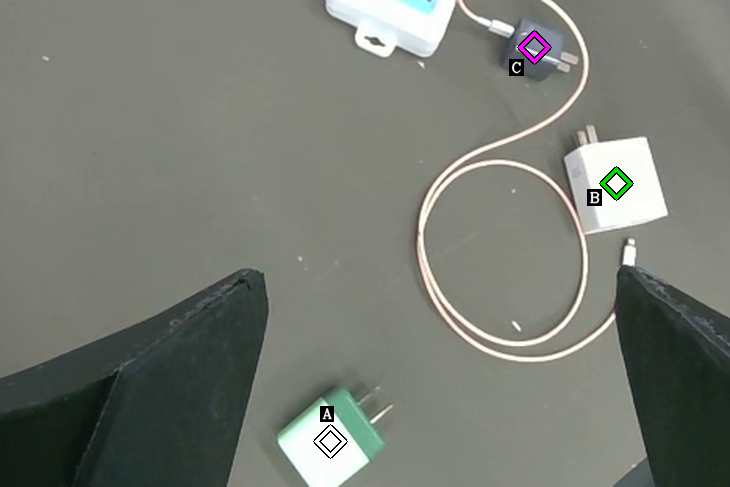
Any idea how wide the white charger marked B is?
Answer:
5.8 centimetres
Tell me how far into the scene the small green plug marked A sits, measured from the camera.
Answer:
32.3 centimetres
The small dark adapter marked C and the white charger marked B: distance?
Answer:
10.7 centimetres
